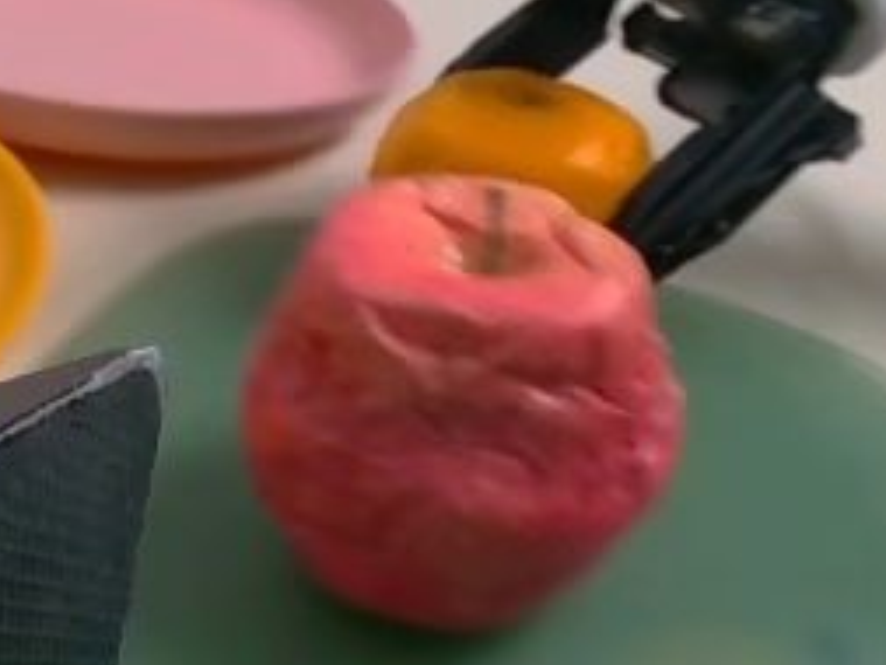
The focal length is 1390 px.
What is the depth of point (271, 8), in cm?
51.1
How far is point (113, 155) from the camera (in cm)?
37.6
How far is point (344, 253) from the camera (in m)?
0.224
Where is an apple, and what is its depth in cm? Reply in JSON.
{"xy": [460, 379], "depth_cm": 21.5}
